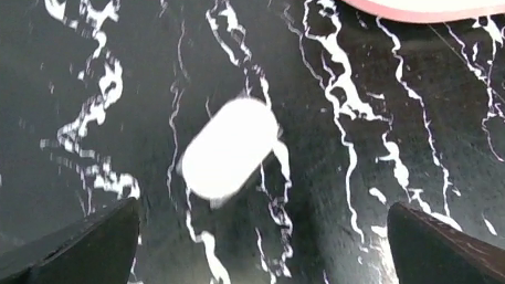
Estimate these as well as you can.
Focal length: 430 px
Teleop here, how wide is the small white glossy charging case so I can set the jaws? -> 3.9 cm
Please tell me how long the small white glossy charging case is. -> 6.8 cm
